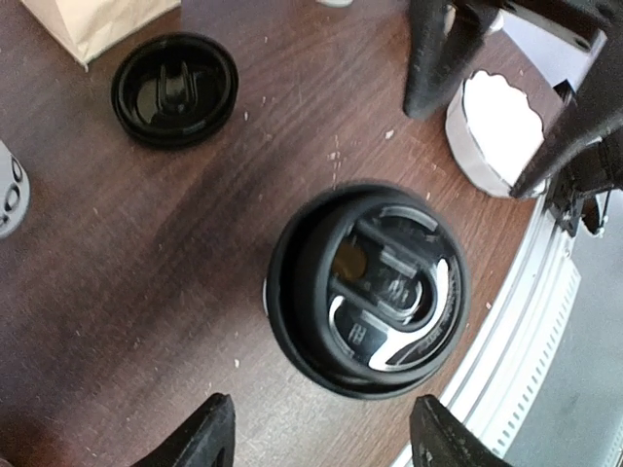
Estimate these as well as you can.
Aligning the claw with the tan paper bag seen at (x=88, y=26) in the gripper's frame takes 18.0 cm to the left and 16.8 cm up.
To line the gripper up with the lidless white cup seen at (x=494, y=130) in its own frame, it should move 16.1 cm to the right and 7.3 cm up.
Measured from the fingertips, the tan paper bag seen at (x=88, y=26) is 29.1 cm away.
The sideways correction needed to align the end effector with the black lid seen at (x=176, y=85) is 10.7 cm to the left.
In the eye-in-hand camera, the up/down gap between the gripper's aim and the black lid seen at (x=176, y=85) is 10.7 cm up.
